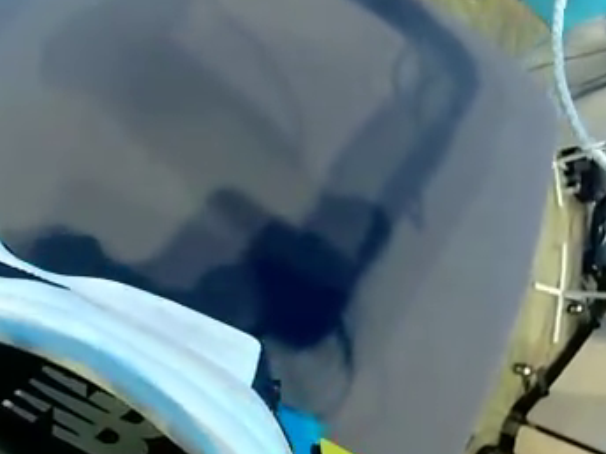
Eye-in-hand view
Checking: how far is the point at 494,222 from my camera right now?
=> Approximately 47.5 cm.
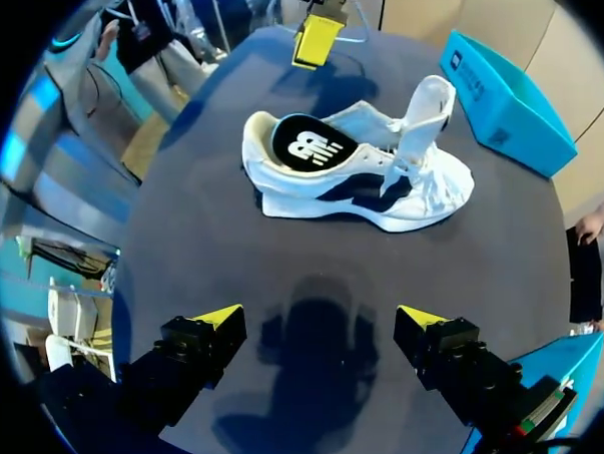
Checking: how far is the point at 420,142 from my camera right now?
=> Approximately 13.6 cm.
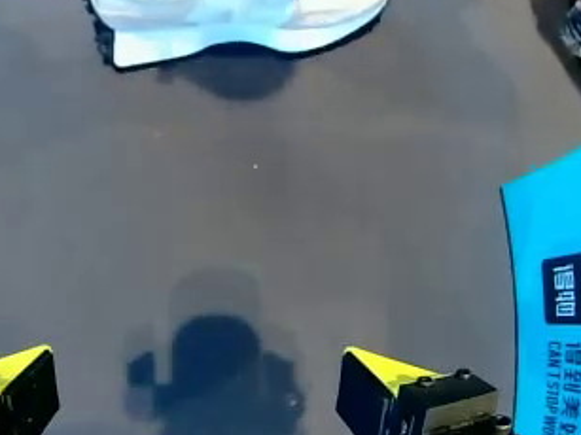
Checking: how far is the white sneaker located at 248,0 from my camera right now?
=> Approximately 27.7 cm.
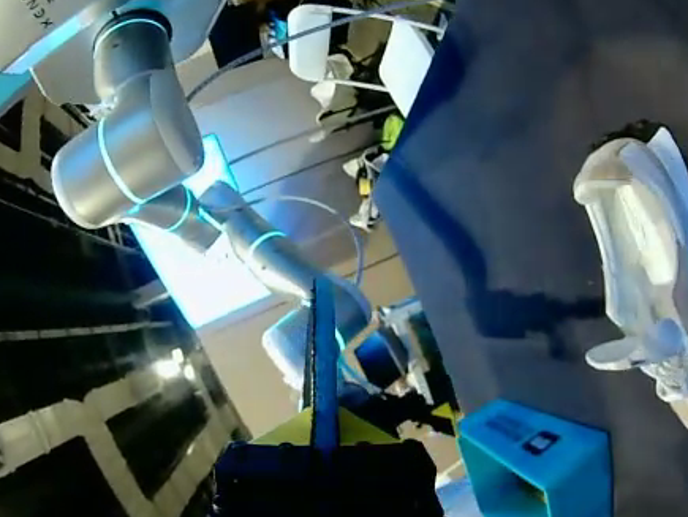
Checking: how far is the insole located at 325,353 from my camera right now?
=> Approximately 11.3 cm.
